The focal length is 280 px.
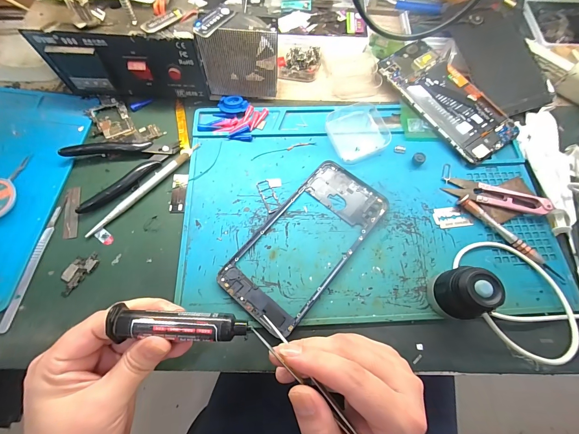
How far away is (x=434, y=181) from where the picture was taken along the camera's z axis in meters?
0.30

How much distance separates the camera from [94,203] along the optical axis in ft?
0.93

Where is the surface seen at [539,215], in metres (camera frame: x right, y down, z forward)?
(0.260, -0.002, 0.285)

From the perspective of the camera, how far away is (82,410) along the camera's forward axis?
0.17m

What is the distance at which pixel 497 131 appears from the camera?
0.32 meters

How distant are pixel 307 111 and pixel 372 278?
209mm

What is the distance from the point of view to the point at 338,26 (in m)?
0.40

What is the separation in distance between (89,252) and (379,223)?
0.29 metres

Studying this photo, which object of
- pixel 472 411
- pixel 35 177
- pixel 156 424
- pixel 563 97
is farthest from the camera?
pixel 472 411

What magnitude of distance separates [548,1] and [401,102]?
1.066ft

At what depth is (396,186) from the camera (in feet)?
0.99

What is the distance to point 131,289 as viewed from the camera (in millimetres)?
259

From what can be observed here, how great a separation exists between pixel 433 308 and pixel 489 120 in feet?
0.76

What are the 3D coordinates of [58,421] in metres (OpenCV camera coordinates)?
(-0.139, 0.123, 0.165)

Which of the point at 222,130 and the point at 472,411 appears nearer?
the point at 222,130

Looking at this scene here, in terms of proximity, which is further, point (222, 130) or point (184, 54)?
point (222, 130)

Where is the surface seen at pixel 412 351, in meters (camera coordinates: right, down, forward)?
(0.108, 0.119, 0.243)

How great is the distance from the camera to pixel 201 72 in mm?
302

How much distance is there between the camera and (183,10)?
0.27 meters

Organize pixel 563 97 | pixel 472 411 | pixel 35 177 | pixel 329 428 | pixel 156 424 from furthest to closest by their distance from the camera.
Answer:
pixel 472 411 → pixel 156 424 → pixel 563 97 → pixel 35 177 → pixel 329 428

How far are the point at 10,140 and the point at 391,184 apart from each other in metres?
0.43

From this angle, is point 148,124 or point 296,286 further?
point 148,124

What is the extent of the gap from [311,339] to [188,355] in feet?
0.39
